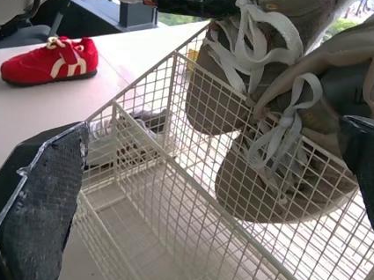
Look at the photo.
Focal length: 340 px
> Find the true width of the small red shoe at (x=50, y=56). (Unit: cm) No need to be exact.
~7 cm
> Can you estimate how long the small red shoe at (x=50, y=56) is, in cm? No need to be exact.
~16 cm
> How far back from the lens is the small red shoe at (x=50, y=56), in cm? No need to be exact.
~58 cm
